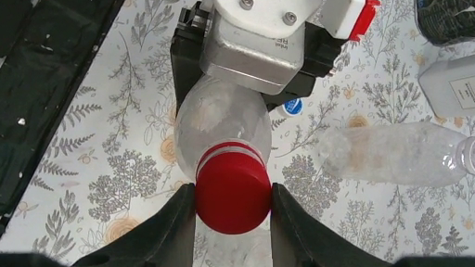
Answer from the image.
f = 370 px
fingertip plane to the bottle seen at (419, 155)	12.6cm
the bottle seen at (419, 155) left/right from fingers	right 16.7cm
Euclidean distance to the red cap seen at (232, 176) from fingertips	1.1cm
